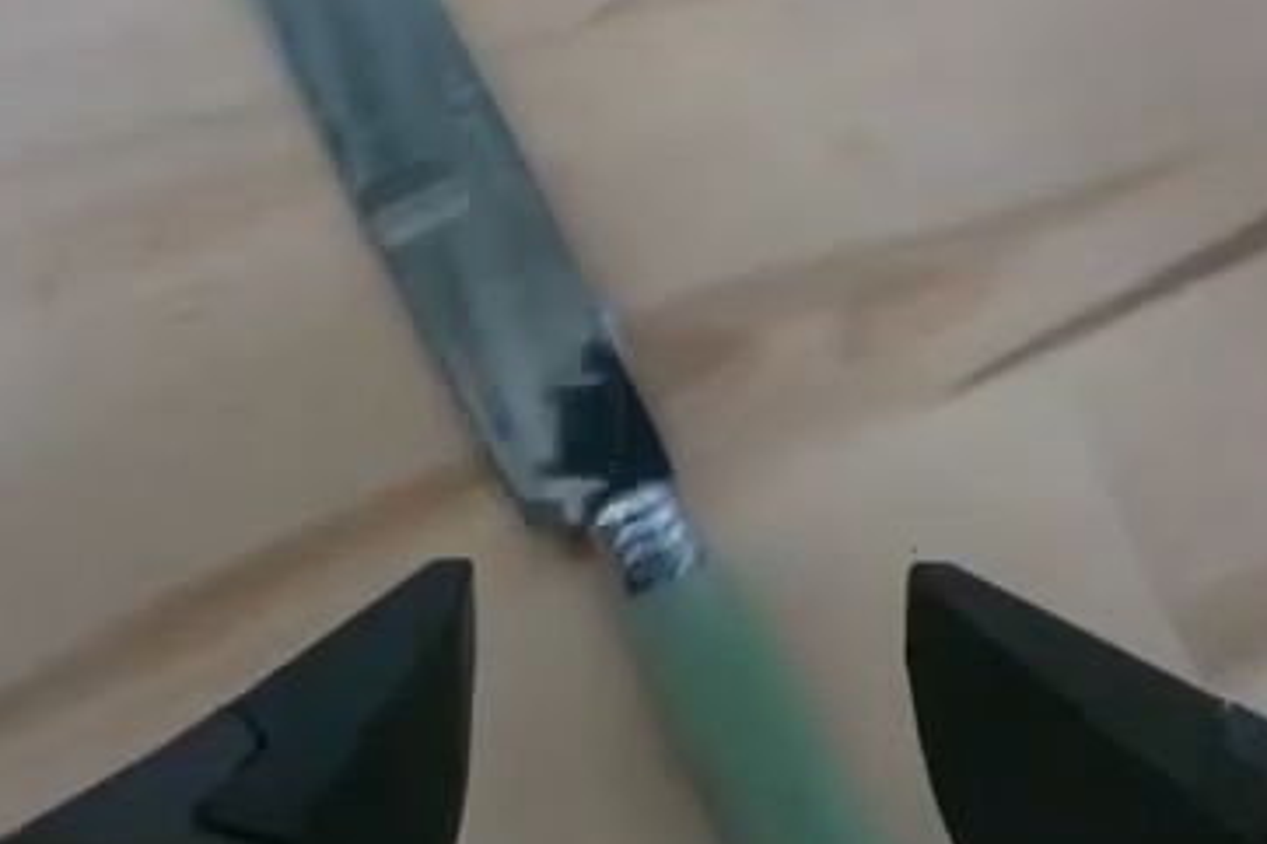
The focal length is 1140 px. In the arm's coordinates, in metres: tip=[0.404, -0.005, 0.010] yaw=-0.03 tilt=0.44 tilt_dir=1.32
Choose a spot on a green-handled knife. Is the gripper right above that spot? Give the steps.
Green-handled knife: pixel (509, 400)
Where the gripper would land: (666, 593)
Gap right in the image: about -0.017 m
Gap up in the image: about 0.022 m
Image right, in the arm's axes = (cos(yaw), sin(yaw)) = (cos(-0.03), sin(-0.03)) = (1.000, -0.030)
Image up, in the arm's axes = (-sin(yaw), cos(yaw)) = (0.030, 1.000)
Move = gap right * image right + gap up * image up = -0.017 * (1.000, -0.030) + 0.022 * (0.030, 1.000) = (-0.016, 0.023) m
New position = tip + move = (0.404, -0.005) + (-0.016, 0.023) = (0.388, 0.018) m
Distance to move = sqrt((-0.016)^2 + 0.023^2) = 0.028 m
Lined up (within 0.02 m)? 0.028 >= 0.02, so no
